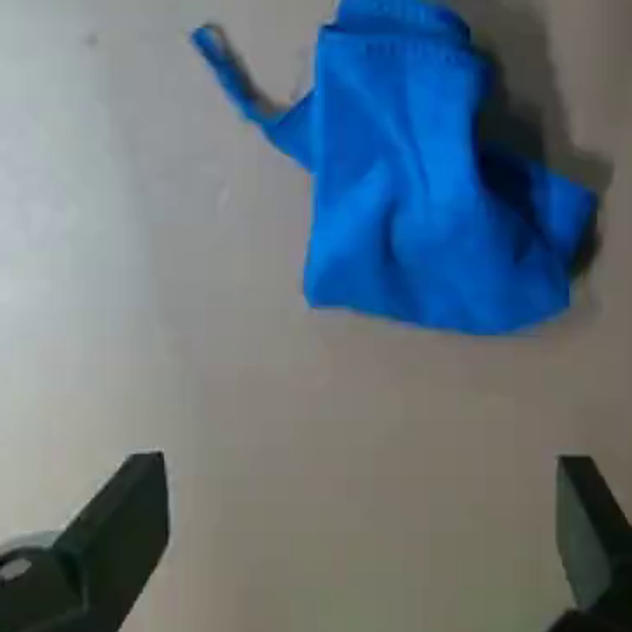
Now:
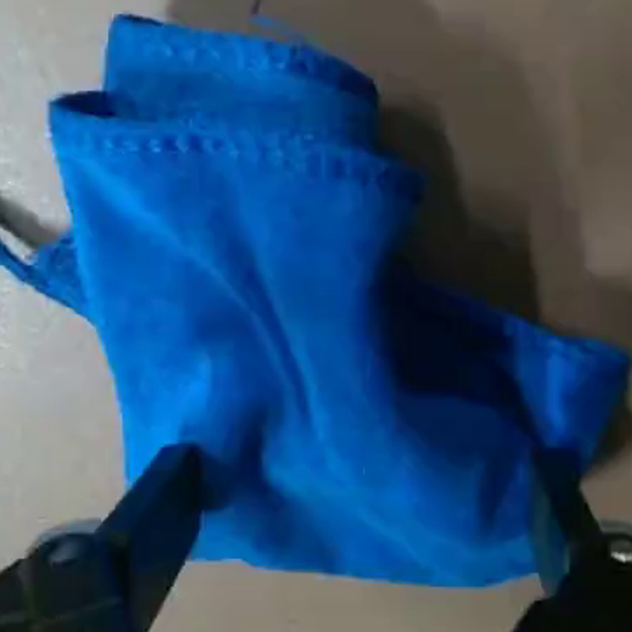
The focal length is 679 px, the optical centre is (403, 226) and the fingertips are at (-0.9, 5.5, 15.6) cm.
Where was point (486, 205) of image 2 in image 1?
[520, 108]
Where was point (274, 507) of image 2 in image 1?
[394, 269]
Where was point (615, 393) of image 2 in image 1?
[587, 215]
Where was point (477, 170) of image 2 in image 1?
[517, 89]
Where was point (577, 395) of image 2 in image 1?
[566, 212]
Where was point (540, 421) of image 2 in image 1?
[546, 232]
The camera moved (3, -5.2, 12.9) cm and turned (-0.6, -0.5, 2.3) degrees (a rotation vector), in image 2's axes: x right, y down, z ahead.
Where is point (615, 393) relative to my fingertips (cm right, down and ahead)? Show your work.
Match in image 1: (587, 215)
Lens distortion: small
Corrected for the turn = (587, 215) rotated by (0.6, 0.5, -2.3) degrees = (593, 200)
Shift in y = 200 - 393 = -193 px
Pixels from centre = 200 - 226 = -26 px
Depth = (focal length * move down - pixels from centre * move ahead) / shift = (679 * (-5.2) - (-26) * 12.9) / (-193) = (-3530.8 - (-335.4)) / (-193) = -3195.4 / (-193) = 16.6 cm
Right of the camera = (x - centre x) * depth / focal length = (615 - 403) * 16.6 / 679 = 5.2 cm
Down from the camera = (y - centre y) * depth / focal length = (393 - 226) * 16.6 / 679 = 4.1 cm
From the fingertips = (right, down, depth) - fingertips = (5.2, 4.1, 16.6) - (-0.9, 5.5, 15.6) = (6.1, -1.4, 1.0) cm
If I closed now, would that point be between the fingertips? no
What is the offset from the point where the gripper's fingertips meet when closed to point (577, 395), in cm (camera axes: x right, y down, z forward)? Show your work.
Match in image 1: (566, 212)
Lens distortion: small
Corrected for the turn = (566, 212) rotated by (0.6, 0.5, -2.3) degrees = (571, 198)
Shift in y = 198 - 395 = -197 px
Pixels from centre = 198 - 226 = -28 px
Depth = (focal length * move down - pixels from centre * move ahead) / shift = (679 * (-5.2) - (-28) * 12.9) / (-197) = (-3530.8 - (-361.2)) / (-197) = -3169.6 / (-197) = 16.1 cm
Right of the camera = (x - centre x) * depth / focal length = (577 - 403) * 16.1 / 679 = 4.1 cm
Down from the camera = (y - centre y) * depth / focal length = (395 - 226) * 16.1 / 679 = 4.0 cm
From the fingertips = (right, down, depth) - fingertips = (4.1, 4.0, 16.1) - (-0.9, 5.5, 15.6) = (5.0, -1.5, 0.5) cm
If I closed now, would that point be between the fingertips? maybe
